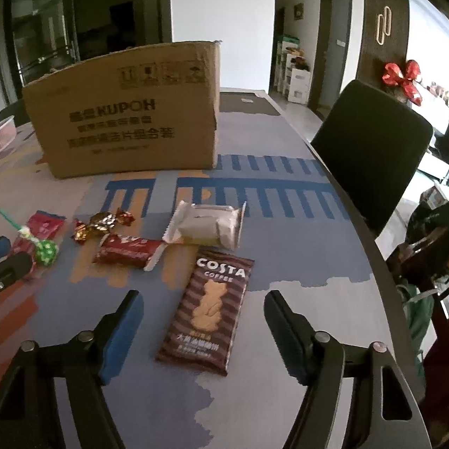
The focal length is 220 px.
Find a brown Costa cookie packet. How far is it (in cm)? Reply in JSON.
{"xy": [201, 332], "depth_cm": 13.1}
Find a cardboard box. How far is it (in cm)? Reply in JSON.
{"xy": [137, 108], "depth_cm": 18.7}
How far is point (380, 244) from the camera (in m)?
1.080
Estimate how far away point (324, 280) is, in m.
0.161
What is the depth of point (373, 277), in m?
0.157
